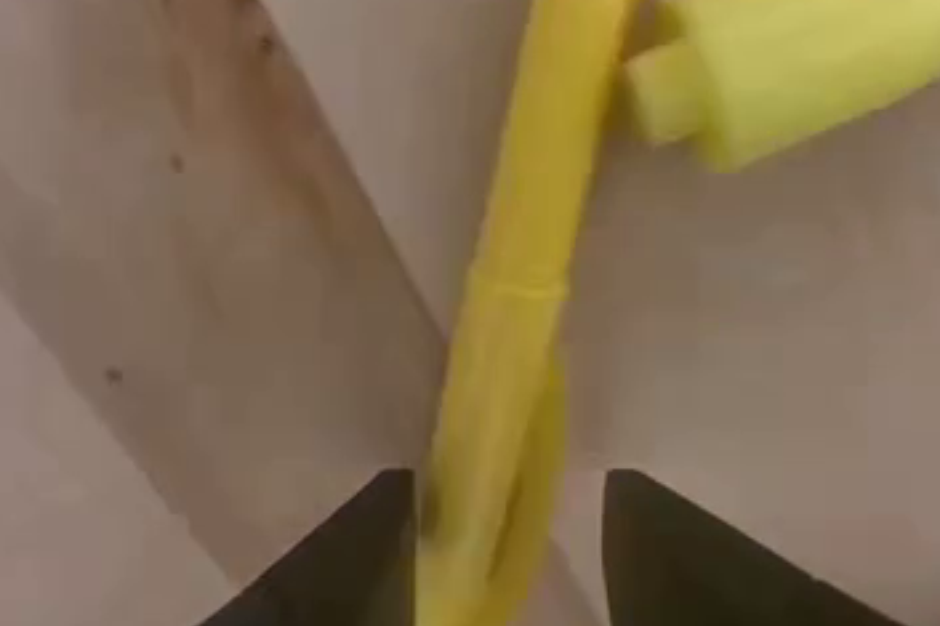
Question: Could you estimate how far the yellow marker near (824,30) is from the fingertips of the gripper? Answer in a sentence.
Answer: I estimate 0.063 m.

